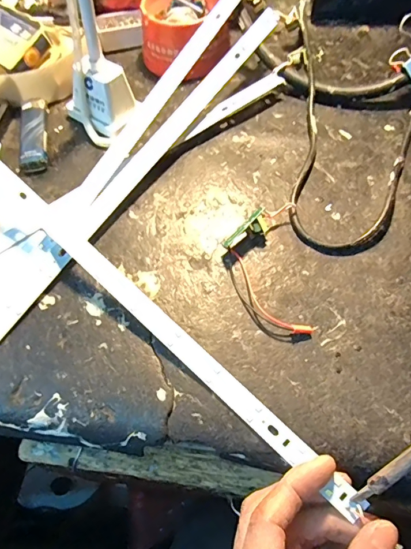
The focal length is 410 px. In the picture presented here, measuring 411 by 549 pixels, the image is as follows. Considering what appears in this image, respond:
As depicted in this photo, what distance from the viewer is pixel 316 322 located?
276 mm

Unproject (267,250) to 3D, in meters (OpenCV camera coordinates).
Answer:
(0.045, -0.017, 0.304)

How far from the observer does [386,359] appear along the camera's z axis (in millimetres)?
262

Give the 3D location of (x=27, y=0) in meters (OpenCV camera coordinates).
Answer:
(-0.182, -0.277, 0.430)

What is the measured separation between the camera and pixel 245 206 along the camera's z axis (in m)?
0.32

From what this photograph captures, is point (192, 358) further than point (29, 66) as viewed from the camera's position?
No

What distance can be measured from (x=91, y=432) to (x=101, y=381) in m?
0.03

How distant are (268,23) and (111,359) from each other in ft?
1.09

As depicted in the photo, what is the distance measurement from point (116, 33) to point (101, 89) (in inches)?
5.11

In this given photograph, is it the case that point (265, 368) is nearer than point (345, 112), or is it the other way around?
point (265, 368)

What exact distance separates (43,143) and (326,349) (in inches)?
11.20

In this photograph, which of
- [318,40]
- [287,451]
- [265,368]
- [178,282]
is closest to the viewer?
[287,451]

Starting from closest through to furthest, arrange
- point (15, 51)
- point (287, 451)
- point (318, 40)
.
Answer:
1. point (287, 451)
2. point (15, 51)
3. point (318, 40)

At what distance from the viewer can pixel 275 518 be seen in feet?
0.67

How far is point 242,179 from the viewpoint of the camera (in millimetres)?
341

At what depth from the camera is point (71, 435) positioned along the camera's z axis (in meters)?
0.25

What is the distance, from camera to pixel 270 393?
0.821 ft

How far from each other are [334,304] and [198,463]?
0.15m

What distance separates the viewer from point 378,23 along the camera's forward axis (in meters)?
0.46

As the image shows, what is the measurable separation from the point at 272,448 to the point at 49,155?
29.8 centimetres

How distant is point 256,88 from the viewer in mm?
381

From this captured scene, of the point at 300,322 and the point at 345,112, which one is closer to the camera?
the point at 300,322

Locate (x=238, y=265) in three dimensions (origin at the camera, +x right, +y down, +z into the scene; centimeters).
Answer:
(2.4, -0.5, 29.5)
